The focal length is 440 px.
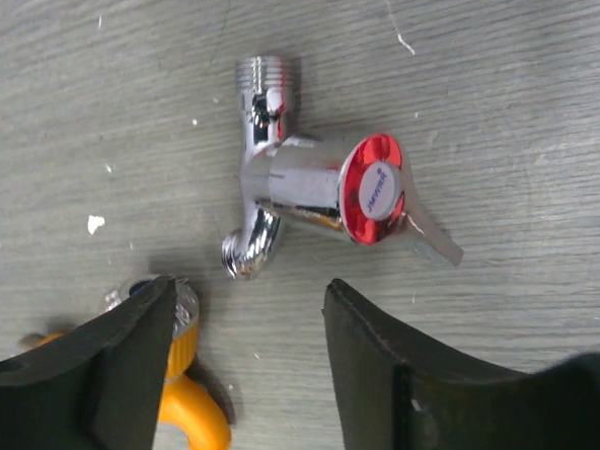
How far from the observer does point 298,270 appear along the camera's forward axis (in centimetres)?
17.4

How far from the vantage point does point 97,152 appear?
6.87 inches

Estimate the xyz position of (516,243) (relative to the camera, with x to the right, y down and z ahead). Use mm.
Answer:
(72, 6, 155)

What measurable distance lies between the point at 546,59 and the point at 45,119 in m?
0.183

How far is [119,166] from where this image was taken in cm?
17.5

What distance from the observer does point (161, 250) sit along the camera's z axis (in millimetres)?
183

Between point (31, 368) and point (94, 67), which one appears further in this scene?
point (94, 67)

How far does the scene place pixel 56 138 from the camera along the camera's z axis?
0.579 ft

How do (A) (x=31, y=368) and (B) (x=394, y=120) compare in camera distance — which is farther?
(B) (x=394, y=120)

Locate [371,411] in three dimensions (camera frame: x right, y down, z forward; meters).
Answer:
(0.014, 0.036, 0.086)

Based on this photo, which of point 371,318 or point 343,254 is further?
point 343,254

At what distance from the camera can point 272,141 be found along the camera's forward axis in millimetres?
139

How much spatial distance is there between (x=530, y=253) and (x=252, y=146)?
10.0cm

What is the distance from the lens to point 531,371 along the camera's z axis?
0.552 ft

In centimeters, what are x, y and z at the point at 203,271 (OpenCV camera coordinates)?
(-4.1, 2.0, 18.2)

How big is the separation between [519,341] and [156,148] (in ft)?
0.505

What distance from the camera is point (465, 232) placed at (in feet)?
0.515

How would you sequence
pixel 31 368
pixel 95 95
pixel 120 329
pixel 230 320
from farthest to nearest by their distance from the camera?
1. pixel 230 320
2. pixel 95 95
3. pixel 120 329
4. pixel 31 368

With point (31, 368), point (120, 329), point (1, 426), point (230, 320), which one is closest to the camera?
point (1, 426)

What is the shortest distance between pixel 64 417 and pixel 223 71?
127 mm

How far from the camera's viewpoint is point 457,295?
0.540ft

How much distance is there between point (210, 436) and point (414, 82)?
163mm

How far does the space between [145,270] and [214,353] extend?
4.9 cm
